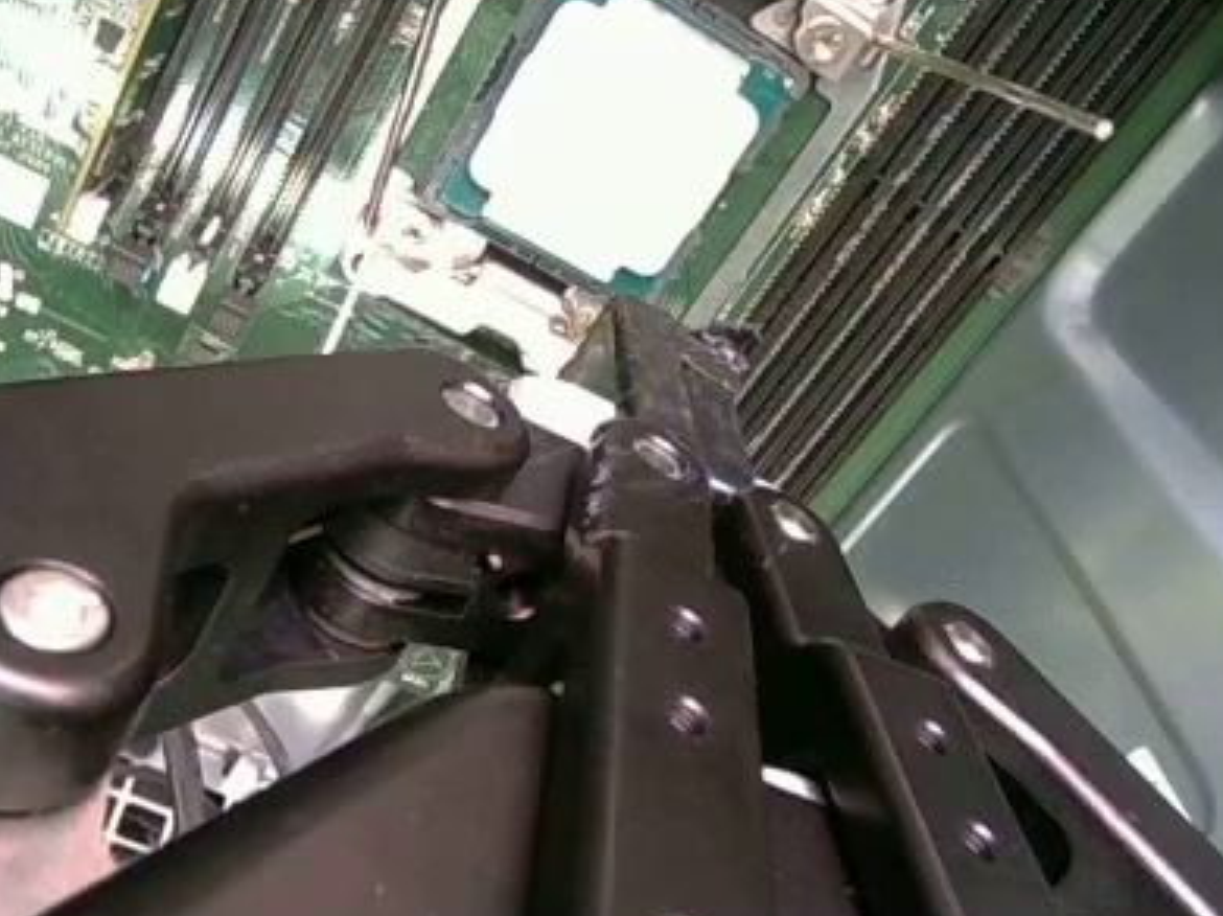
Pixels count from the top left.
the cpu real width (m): 0.043
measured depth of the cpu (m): 0.225
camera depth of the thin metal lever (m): 0.221
